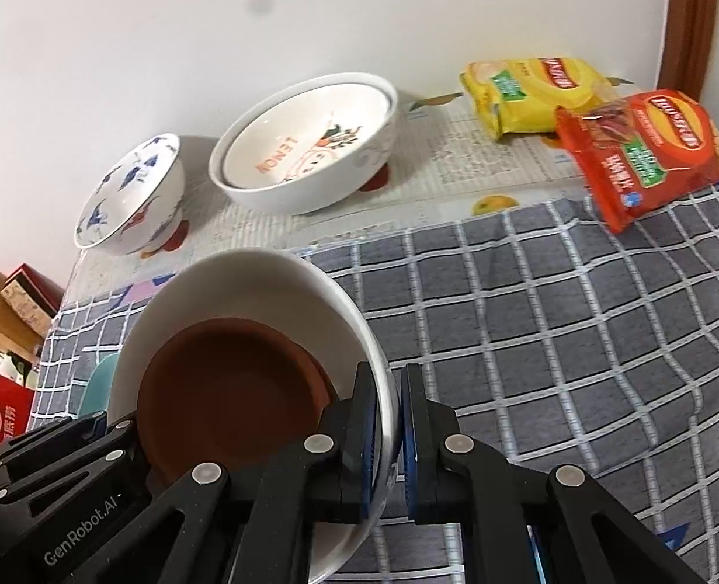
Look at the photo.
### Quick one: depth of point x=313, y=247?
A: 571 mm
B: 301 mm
B

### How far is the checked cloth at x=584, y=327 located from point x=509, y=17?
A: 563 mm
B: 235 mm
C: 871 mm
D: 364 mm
D

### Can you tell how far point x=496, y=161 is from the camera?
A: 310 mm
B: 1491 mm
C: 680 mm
A

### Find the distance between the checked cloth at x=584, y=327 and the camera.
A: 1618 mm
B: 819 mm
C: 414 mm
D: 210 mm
D

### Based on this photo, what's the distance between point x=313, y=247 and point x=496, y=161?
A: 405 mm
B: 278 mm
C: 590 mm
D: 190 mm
D

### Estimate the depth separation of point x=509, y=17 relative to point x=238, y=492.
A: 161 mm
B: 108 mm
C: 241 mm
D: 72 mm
C

